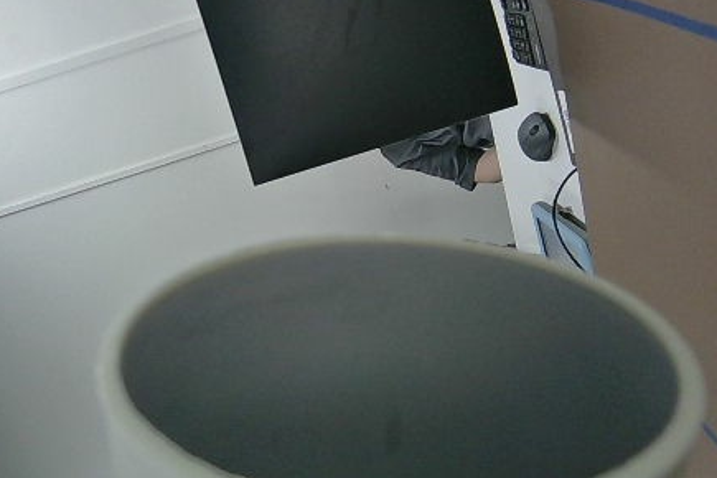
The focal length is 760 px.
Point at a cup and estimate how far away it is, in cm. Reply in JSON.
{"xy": [358, 419], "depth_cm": 14.6}
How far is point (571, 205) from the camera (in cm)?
122.3
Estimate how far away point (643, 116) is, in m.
0.646
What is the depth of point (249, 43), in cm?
84.9
